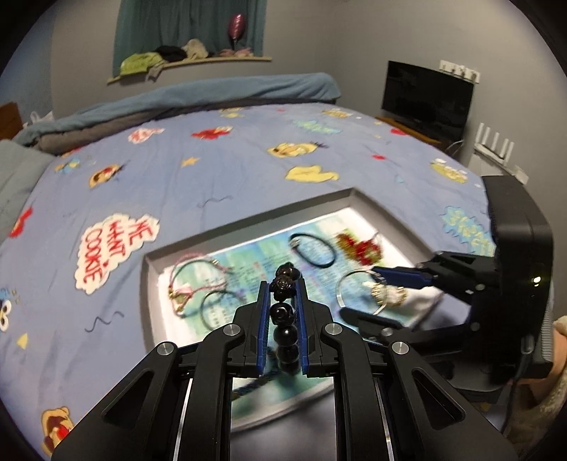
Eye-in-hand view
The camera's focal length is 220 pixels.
(1) What distance is the grey tray seen at 248,221 from the camera at?
Solution: 25.0cm
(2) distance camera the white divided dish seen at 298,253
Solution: I can't see the white divided dish here.
